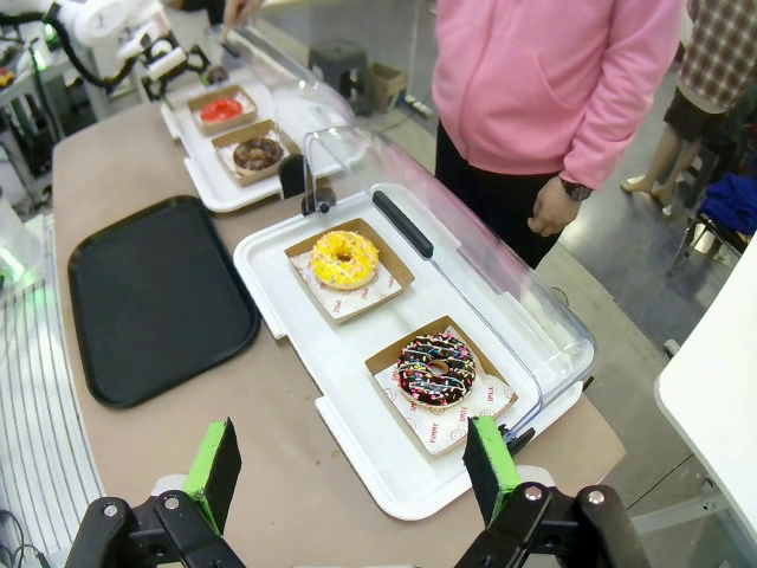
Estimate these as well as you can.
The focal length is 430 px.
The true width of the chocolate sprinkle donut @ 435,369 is 9.2cm.
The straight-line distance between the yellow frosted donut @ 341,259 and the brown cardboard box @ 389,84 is 223.4cm.
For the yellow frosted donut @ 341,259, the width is 9.2cm.
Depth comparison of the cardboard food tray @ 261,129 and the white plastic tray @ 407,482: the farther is the cardboard food tray.
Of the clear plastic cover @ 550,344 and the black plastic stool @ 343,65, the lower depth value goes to the clear plastic cover.
